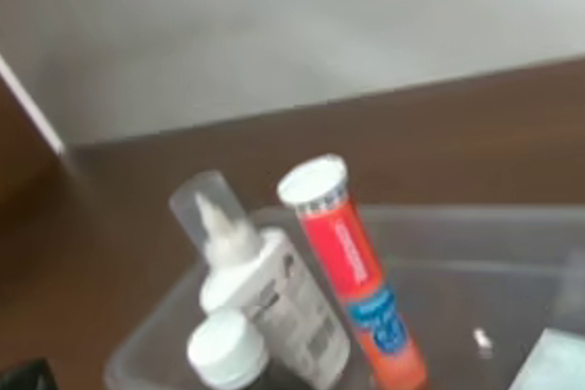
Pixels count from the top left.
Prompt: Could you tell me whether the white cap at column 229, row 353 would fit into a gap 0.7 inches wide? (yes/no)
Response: no

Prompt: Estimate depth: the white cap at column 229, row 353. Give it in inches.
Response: It's roughly 11.1 inches from the lens.

